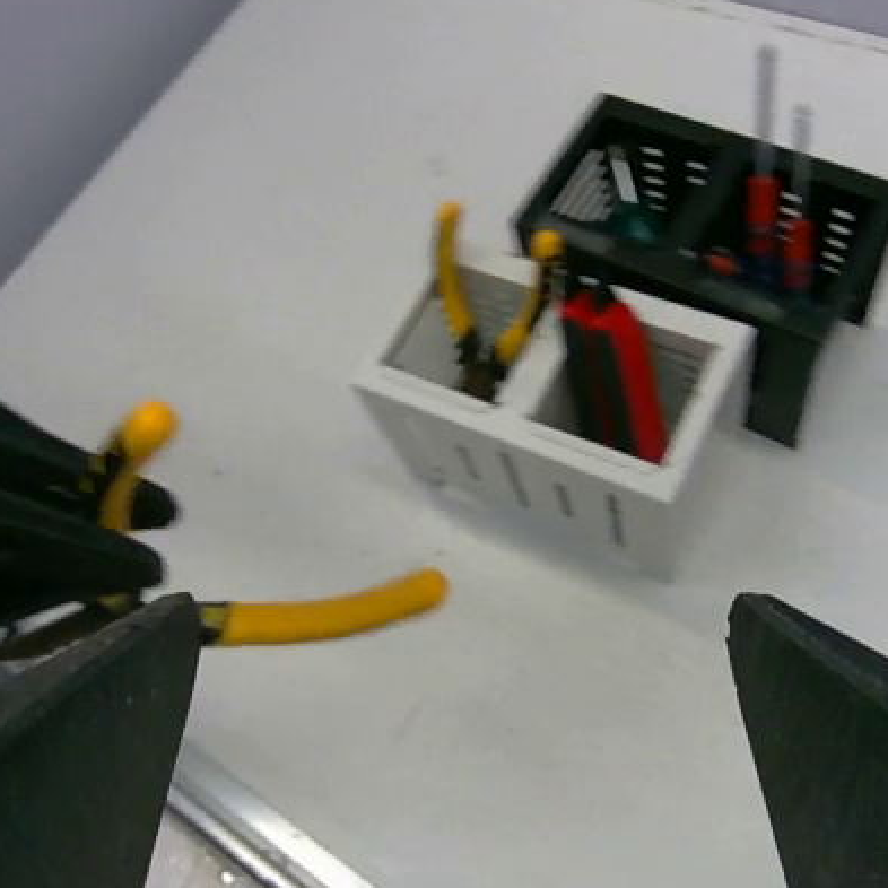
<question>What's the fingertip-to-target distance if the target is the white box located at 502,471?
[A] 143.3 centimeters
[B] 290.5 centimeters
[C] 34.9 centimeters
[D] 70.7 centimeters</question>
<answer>C</answer>
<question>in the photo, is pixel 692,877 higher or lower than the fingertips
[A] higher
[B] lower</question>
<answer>B</answer>
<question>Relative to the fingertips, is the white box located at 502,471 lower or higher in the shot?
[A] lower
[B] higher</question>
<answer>B</answer>
